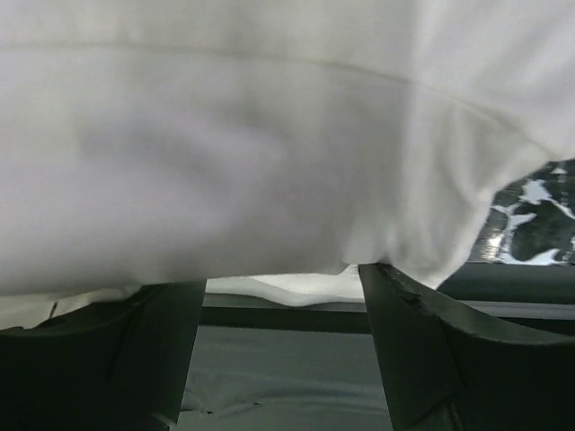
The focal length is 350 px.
> Fingertips to the white cloth seen at (186,139): how far?
(1) 2.8 in (2) 5.5 in (3) 1.4 in
(1) 2.8 in
